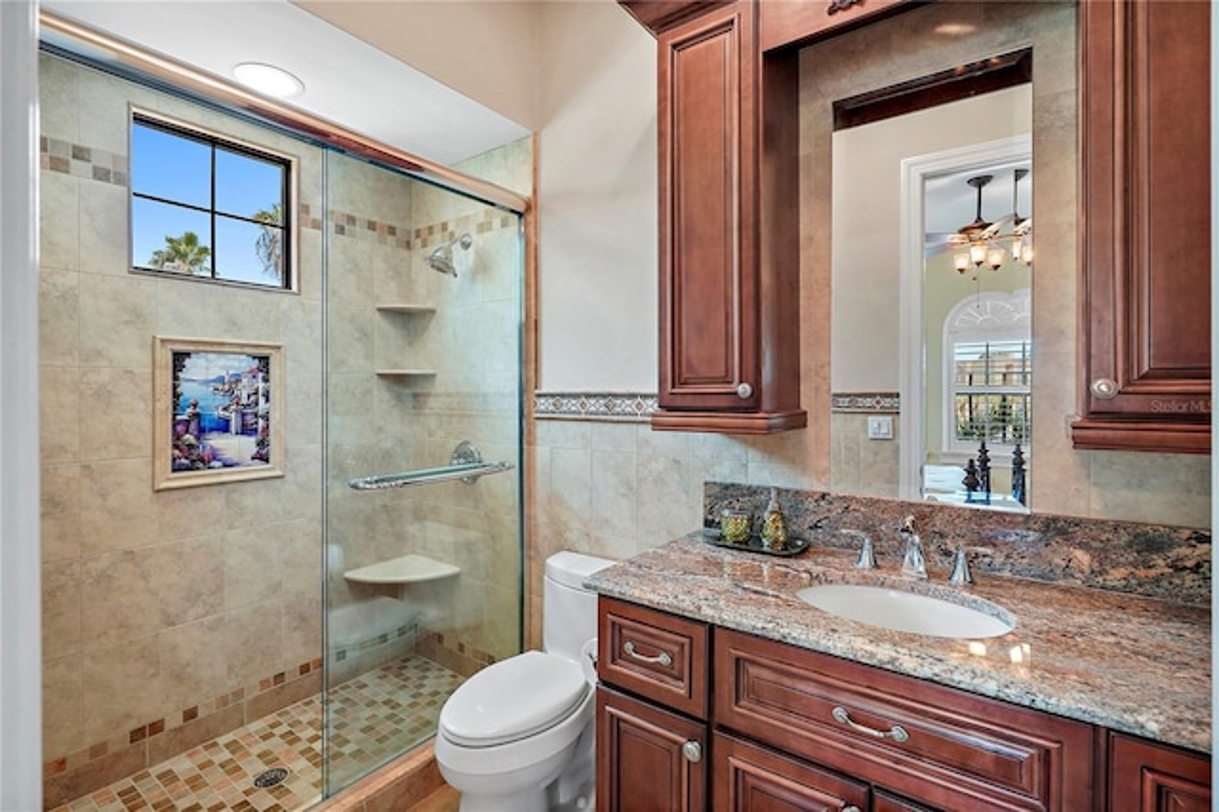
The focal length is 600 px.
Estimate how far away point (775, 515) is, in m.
1.657
